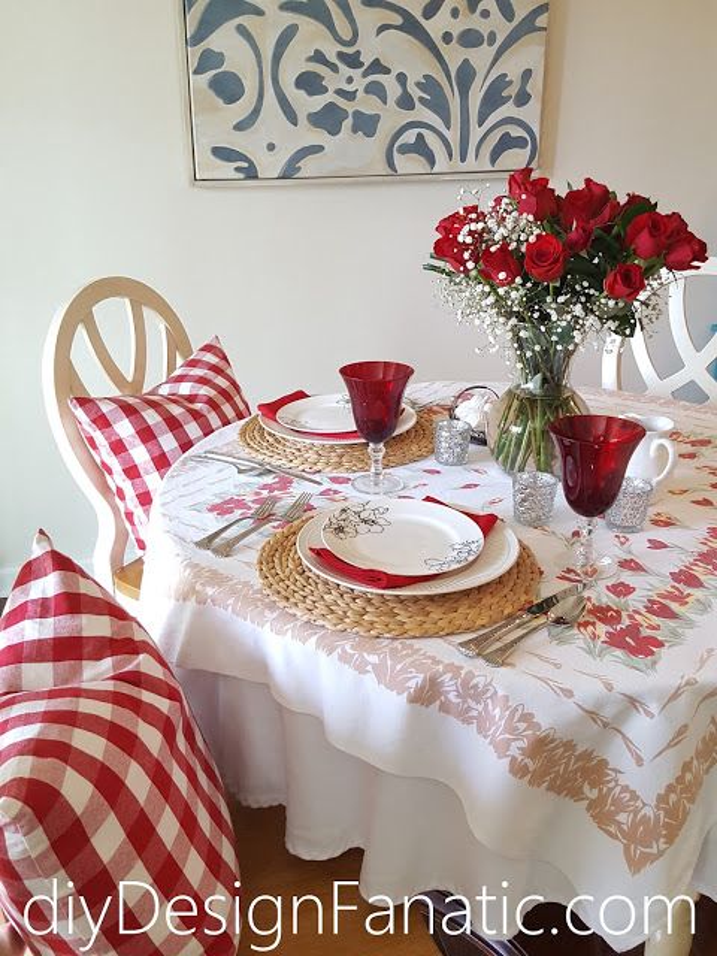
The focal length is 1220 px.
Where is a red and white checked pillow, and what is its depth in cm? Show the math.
Pixel: (159, 427)
Endpoints: (108, 477), (227, 360)
Span in pixels = √((227 − 108)² + (477 − 360)²) = 167 px
Physical span ≈ 30.0 cm
Distance = focal length × physical span ÷ span in pixels = 1220 × 30.0 ÷ 167 = 219.2 cm
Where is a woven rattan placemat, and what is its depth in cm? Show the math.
Pixel: (389, 605)
Endpoints: (263, 584), (529, 602)
Span in pixels = √((529 − 263)² + (602 − 584)²) = 267 px
Physical span ≈ 33.7 cm
Distance = focal length × physical span ÷ span in pixels = 1220 × 33.7 ÷ 267 = 154.0 cm
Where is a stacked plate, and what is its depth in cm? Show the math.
Pixel: (405, 547)
Endpoints: (298, 539), (517, 554)
Span in pixels = √((517 − 298)² + (554 − 539)²) = 220 px
Physical span ≈ 29.8 cm
Distance = focal length × physical span ÷ span in pixels = 1220 × 29.8 ÷ 220 = 165.3 cm
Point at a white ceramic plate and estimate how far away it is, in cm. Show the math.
Pixel: (445, 583)
Endpoints: (299, 556), (511, 565)
Span in pixels = √((511 − 299)² + (565 − 556)²) = 212 px
Physical span ≈ 28.1 cm
Distance = focal length × physical span ÷ span in pixels = 1220 × 28.1 ÷ 212 = 161.7 cm
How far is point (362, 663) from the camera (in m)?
1.463
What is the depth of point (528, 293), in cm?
176.4
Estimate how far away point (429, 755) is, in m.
1.460
